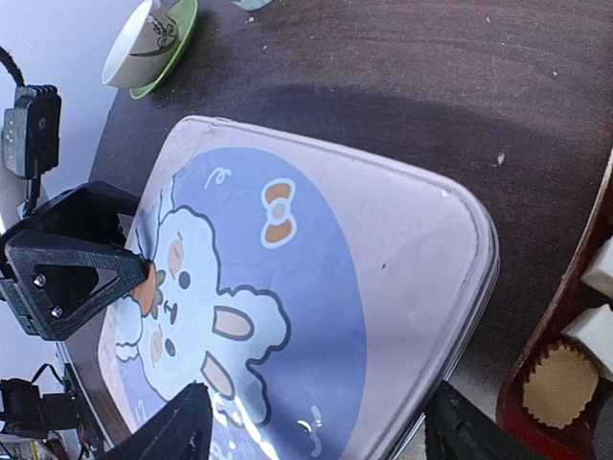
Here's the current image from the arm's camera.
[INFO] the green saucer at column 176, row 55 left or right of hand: left
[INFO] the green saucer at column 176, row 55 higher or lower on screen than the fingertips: higher
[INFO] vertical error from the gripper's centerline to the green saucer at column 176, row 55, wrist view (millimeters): up 139
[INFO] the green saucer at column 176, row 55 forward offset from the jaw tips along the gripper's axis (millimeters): 287
